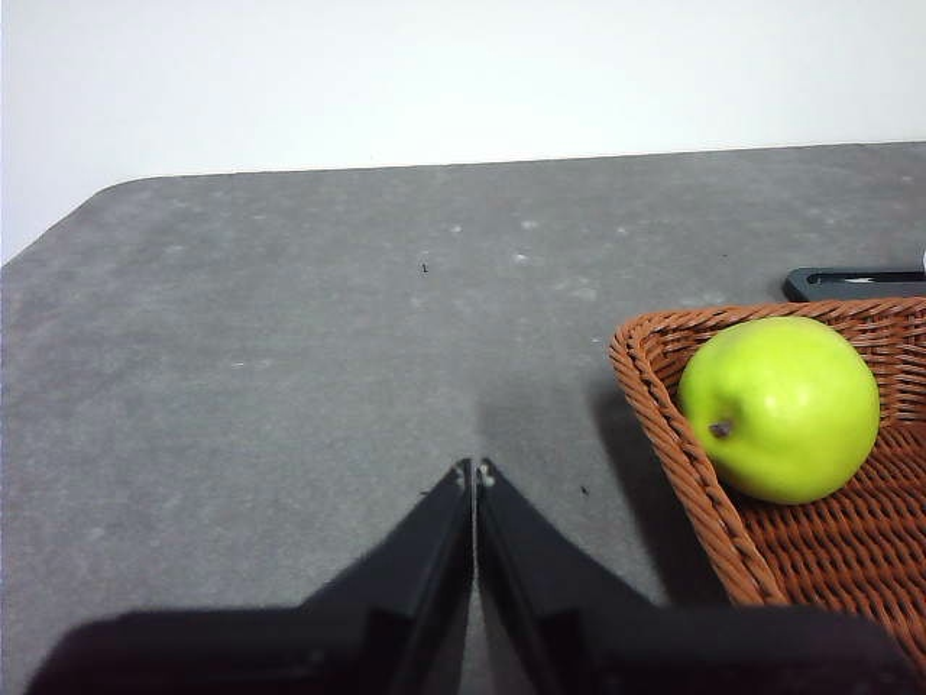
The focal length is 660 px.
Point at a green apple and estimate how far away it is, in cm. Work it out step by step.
Position in the image: (779, 404)
Edges: (738, 324), (832, 490)
Apparent span = sqrt((832 - 738)^2 + (490 - 324)^2) = 191 px
Real span: about 7.1 cm
Distance = focal length * real span / apparent span = 660 * 7.1 / 191 = 24.5 cm
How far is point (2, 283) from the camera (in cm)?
49.7
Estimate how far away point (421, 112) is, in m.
0.697
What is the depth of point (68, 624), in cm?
24.6
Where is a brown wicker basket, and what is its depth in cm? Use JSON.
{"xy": [847, 550], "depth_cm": 25.0}
